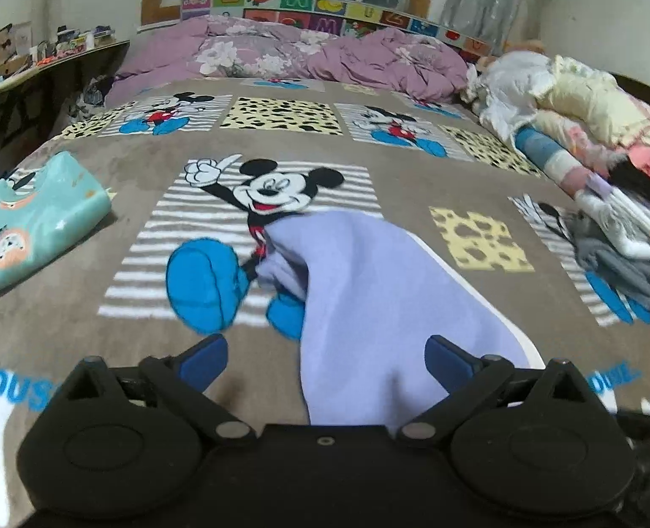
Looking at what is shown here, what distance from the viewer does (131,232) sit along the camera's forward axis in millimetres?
320

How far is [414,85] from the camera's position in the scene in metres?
1.17

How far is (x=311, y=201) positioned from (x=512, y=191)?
18.34 inches

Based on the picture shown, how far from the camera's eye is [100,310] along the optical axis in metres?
0.24

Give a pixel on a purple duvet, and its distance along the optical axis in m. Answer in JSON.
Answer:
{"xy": [325, 57], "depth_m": 1.126}

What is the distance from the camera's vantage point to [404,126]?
780mm

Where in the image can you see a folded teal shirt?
[33, 221]

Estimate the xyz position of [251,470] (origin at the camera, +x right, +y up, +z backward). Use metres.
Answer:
(-0.014, -0.038, -0.048)

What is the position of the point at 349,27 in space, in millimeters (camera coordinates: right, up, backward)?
(124, 1233, -1295)

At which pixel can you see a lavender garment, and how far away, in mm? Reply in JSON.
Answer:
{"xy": [367, 297], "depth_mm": 236}

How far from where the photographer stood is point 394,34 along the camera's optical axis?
1244 millimetres

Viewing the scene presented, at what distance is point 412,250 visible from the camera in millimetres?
270

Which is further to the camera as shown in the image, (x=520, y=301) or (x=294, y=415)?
(x=520, y=301)

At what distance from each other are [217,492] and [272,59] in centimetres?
138.3

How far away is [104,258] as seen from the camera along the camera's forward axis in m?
0.28

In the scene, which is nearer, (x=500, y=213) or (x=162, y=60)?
(x=500, y=213)

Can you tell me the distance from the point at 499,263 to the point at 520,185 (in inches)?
15.11

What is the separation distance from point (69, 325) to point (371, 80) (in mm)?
1350

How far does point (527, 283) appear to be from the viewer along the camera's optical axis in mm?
359

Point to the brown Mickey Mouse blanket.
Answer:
(114, 196)

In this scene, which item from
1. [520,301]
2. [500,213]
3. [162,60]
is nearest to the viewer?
[520,301]
